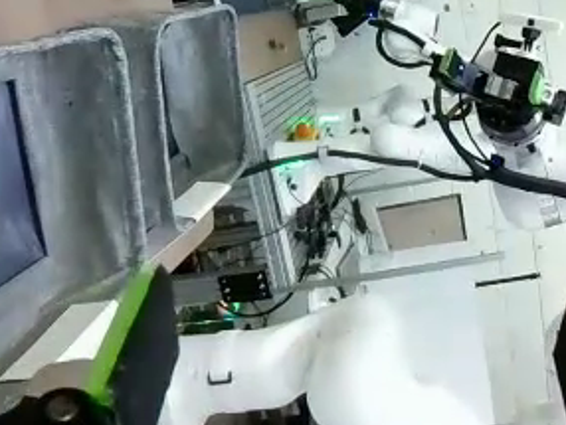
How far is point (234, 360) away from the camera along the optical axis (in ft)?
3.062

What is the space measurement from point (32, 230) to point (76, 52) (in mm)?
161

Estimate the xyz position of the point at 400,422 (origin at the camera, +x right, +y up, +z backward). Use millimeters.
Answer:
(141, -260, -850)

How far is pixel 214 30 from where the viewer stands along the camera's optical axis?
91.8cm

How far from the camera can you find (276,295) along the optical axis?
6.899 feet

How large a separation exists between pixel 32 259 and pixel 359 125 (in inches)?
71.79

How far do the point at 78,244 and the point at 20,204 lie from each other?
6.9cm

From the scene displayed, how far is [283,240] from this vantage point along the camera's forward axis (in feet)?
6.522

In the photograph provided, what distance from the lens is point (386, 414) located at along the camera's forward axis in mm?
848

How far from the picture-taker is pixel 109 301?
58.6 centimetres

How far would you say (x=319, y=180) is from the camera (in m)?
2.156

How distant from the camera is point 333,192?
230.5 cm

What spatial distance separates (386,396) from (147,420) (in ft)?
2.503

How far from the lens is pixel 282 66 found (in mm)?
2143

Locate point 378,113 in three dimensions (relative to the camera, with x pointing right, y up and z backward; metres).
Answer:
(0.311, 0.319, -2.298)

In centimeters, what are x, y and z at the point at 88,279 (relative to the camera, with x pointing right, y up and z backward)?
(-17.7, -6.4, -63.7)

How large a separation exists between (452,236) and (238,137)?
1527 mm
